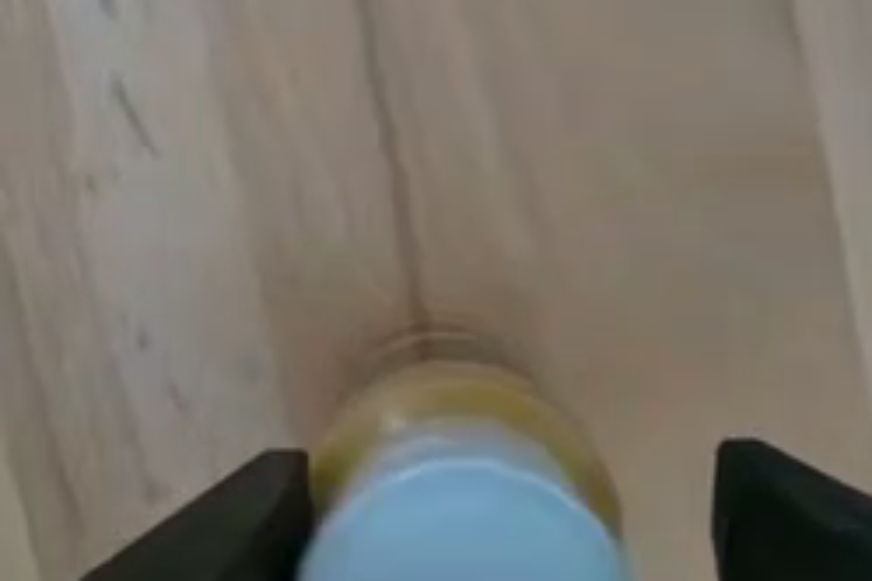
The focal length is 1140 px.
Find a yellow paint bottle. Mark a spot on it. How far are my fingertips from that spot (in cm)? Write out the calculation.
Where the fingertips would meet: pixel (507, 482), depth ≈ 11.0 cm
Yellow paint bottle: pixel (457, 561), depth ≈ 8.9 cm
Ahead = object depth - fingertip depth = 8.9 - 11.0 = -2.1 cm
Right of the fingertips ≈ -0.6 cm
Down from the fingertips ≈ 0.3 cm
Straight-line distance = √(ahead² + right² + down²) = √((-2.1)² + (-0.6)² + 0.3²) = 2.2 cm
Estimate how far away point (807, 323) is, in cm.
18.6
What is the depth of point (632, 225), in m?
0.186
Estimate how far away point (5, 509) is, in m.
0.187
